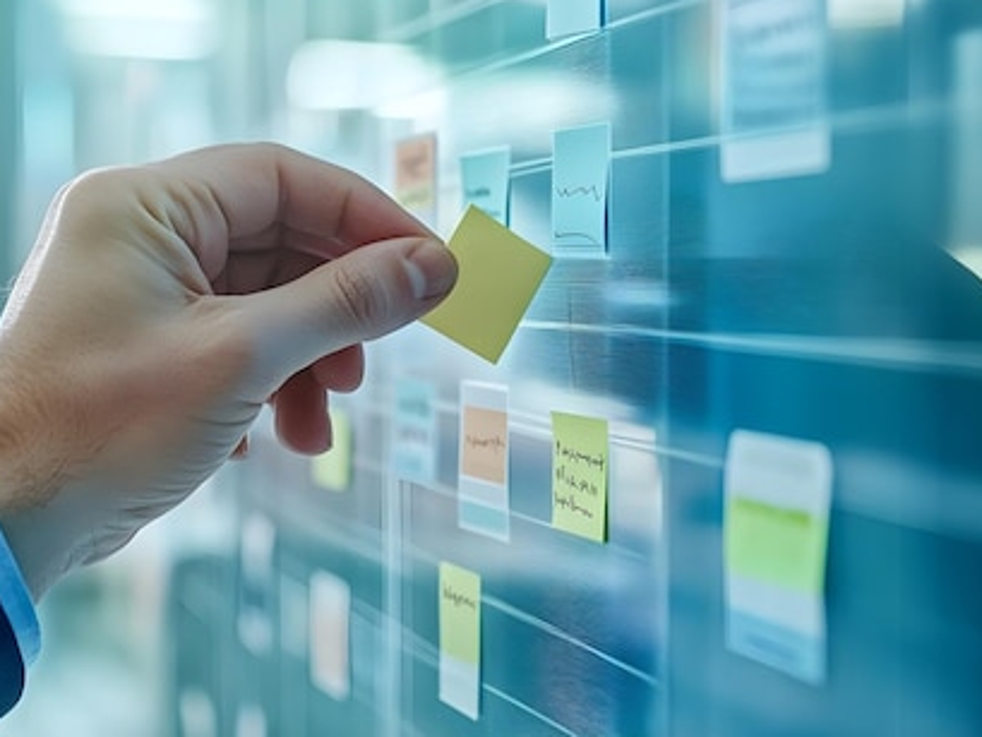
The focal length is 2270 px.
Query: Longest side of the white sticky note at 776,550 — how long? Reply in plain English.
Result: The real-world length of the white sticky note at 776,550 comes to approximately 6.6 cm.
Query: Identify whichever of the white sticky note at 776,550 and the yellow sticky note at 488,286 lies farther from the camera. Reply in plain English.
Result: Of the two, the white sticky note at 776,550 and the yellow sticky note at 488,286, the farther is the yellow sticky note.
